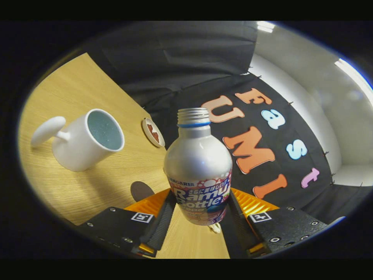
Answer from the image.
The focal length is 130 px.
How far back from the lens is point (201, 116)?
Point (201, 116) sits about 0.101 m away.
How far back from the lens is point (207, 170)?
Point (207, 170) sits about 0.094 m away.
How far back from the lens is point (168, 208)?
Point (168, 208) sits about 0.101 m away.
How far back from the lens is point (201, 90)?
Point (201, 90) sits about 1.007 m away.
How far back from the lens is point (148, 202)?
Point (148, 202) sits about 0.106 m away.
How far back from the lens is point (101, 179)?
Point (101, 179) sits about 0.194 m away.
